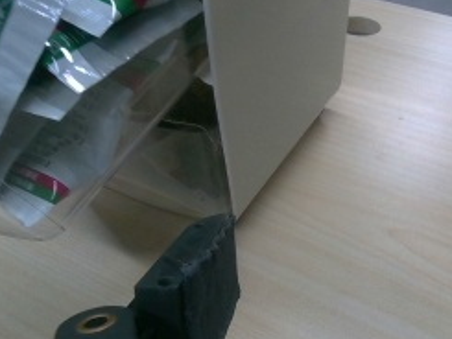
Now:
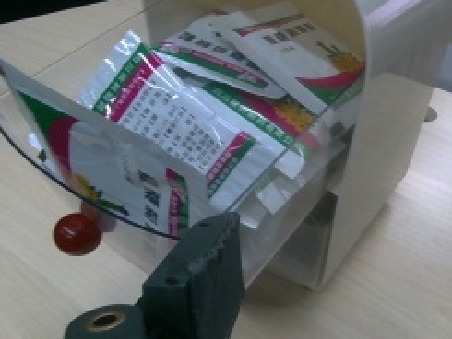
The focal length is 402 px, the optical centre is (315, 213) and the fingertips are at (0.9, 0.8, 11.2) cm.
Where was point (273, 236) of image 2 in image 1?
[110, 141]
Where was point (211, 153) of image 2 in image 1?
out of view
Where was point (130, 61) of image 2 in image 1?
out of view
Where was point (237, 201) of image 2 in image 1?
[28, 84]
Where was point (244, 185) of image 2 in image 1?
[29, 55]
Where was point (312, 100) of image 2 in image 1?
out of view
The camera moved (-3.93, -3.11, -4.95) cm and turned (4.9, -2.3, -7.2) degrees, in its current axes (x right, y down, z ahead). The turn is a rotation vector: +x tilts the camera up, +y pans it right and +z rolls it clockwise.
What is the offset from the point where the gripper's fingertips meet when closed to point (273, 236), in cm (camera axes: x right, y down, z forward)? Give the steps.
In image 1: (110, 141)
Lens distortion: small
With the camera's turn undone = (110, 141) rotated by (-4.9, 2.3, 7.2) degrees = (141, 154)
Parallax in x = 141 - 273 = -132 px
Pixels from centre = 141 - 315 = -174 px
Depth = (focal length · move right - pixels from centre · move ahead) / parallax = (402 · (-3.93) - (-174) · (-4.95)) / (-132) = (-1579.86 - 861.3) / (-132) = -2441.16 / (-132) = 18.5 cm
Right of the camera = (x - centre x) · depth / focal length = (273 - 315) · 18.5 / 402 = -1.9 cm
Down from the camera = (y - centre y) · depth / focal length = (236 - 213) · 18.5 / 402 = 1.1 cm
Offset = (right, down, depth) - fingertips = (-1.9, 1.1, 18.5) - (0.9, 0.8, 11.2) = (-2.8, 0.3, 7.3) cm
Between the fingers? no
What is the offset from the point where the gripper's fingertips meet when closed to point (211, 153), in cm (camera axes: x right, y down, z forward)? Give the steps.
In image 1: out of view, so can't triangulate
Depth ≈ 15.9 cm
Right of the camera = (x - centre x) · depth / focal length = (211 - 315) · 15.9 / 402 = -4.1 cm
Down from the camera = (y - centre y) · depth / focal length = (153 - 213) · 15.9 / 402 = -2.4 cm
Offset = (right, down, depth) - fingertips = (-4.1, -2.4, 15.9) - (0.9, 0.8, 11.2) = (-5.0, -3.2, 4.7) cm
Between the fingers? no
